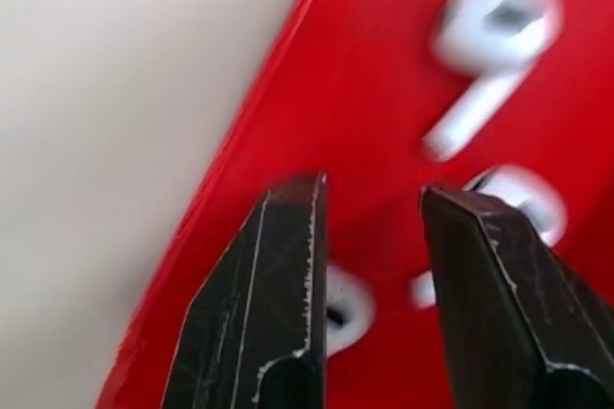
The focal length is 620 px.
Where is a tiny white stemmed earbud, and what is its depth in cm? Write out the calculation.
Position in the image: (504, 19)
Edge pixels: (438, 34), (514, 90)
Size in pixels = sqrt((514 - 438)**2 + (90 - 34)**2) = 94 px
Actual size ~ 1.6 cm
Depth = focal length * actual size / size in pixels = 620 * 1.6 / 94 = 10.6 cm
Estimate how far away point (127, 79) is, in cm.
10.6
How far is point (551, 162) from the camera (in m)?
0.116
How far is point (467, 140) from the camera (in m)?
0.109
